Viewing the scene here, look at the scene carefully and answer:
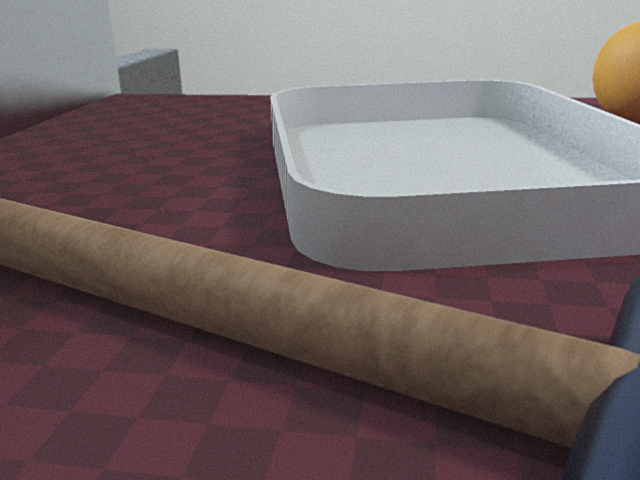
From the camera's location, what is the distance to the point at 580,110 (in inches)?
14.88

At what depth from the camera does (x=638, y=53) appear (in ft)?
1.372

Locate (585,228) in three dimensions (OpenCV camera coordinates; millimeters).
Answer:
(101, -4, 246)

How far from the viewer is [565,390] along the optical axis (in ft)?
0.462

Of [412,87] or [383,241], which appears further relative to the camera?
[412,87]

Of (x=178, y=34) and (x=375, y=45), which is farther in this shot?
(x=178, y=34)

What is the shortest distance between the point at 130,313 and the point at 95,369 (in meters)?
0.033

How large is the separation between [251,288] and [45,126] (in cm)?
37.7

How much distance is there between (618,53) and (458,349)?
1.162ft

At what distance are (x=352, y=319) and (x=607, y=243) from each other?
5.25 inches

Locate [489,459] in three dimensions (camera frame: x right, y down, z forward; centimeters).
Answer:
(3.9, 5.1, 15.0)

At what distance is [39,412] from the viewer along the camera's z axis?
169 mm

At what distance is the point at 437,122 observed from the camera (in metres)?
0.463

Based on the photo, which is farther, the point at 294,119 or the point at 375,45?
the point at 375,45

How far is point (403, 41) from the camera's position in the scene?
9.894 feet

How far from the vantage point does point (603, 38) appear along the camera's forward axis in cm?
256.1

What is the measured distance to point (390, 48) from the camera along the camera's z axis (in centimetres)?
306.2
